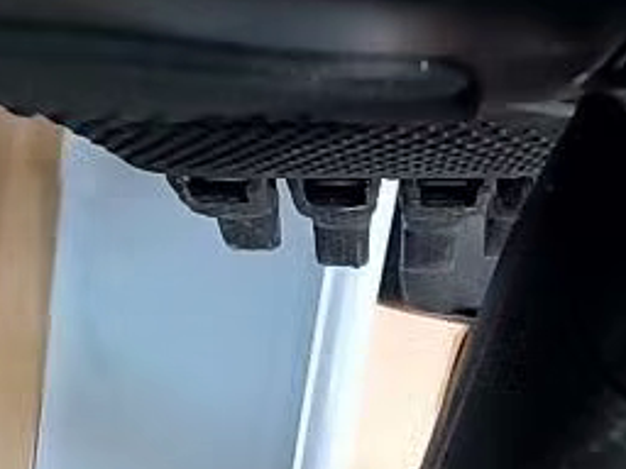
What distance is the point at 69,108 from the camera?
0.074 meters

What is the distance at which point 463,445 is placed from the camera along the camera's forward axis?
0.070m

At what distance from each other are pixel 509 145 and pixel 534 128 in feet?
0.048

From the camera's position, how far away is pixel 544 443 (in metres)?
0.061

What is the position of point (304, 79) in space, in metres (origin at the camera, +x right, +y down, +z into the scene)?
(0.000, -0.013, 0.063)

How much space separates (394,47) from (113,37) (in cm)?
2.2

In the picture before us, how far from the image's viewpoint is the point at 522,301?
6.5 cm

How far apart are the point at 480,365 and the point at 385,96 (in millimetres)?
27

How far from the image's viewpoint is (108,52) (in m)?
0.063

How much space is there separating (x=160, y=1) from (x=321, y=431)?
0.347 metres

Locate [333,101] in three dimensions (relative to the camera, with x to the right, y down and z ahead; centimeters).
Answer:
(0.2, -1.1, 6.6)

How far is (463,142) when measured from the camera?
0.309 ft

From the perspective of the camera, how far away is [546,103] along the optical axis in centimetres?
6.7

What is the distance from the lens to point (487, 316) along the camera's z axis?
7.1cm

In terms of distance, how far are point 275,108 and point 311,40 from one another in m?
0.012

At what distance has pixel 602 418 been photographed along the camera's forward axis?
5.7 centimetres

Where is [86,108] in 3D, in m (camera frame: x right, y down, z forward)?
(-0.020, -0.011, 0.073)
